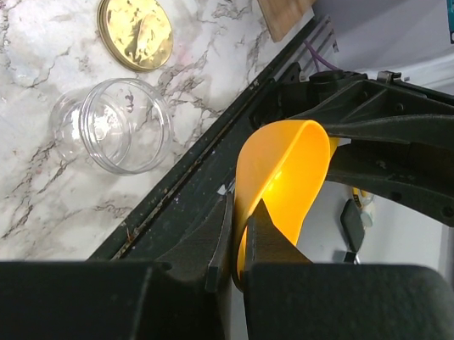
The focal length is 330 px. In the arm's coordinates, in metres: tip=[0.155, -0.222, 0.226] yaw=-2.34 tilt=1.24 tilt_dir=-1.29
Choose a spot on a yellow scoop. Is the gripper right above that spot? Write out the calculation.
Yellow scoop: at (275, 156)
Going straight down, the gripper lands at: (33, 197)
Gap right in the image ≈ 0.005 m
Gap up in the image ≈ 0.020 m
Image right, in the arm's axes = (cos(yaw), sin(yaw)) = (cos(-2.34), sin(-2.34)) = (-0.696, -0.718)
Image up, in the arm's axes = (-sin(yaw), cos(yaw)) = (0.718, -0.696)
Move = gap right · image right + gap up · image up = 0.005 · (-0.696, -0.718) + 0.020 · (0.718, -0.696) = (0.011, -0.018) m
New position = tip + move = (0.155, -0.222) + (0.011, -0.018) = (0.166, -0.240) m
Distance to move = √(0.011² + (-0.018)²) = 0.021 m
Lined up (within 0.02 m)? 0.021 ≥ 0.02, so no
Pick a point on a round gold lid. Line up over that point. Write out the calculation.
Round gold lid: at (135, 30)
Going straight down, the gripper lands at: (33, 197)
Gap right in the image ≈ 0.078 m
Gap up in the image ≈ 0.170 m
Image right, in the arm's axes = (cos(yaw), sin(yaw)) = (cos(-2.34), sin(-2.34)) = (-0.696, -0.718)
Image up, in the arm's axes = (-sin(yaw), cos(yaw)) = (0.718, -0.696)
Move = gap right · image right + gap up · image up = 0.078 · (-0.696, -0.718) + 0.170 · (0.718, -0.696) = (0.068, -0.174) m
New position = tip + move = (0.155, -0.222) + (0.068, -0.174) = (0.223, -0.396) m
Distance to move = √(0.068² + (-0.174)²) = 0.187 m
Lined up before the move (within 0.02 m)? 0.187 ≥ 0.02, so no
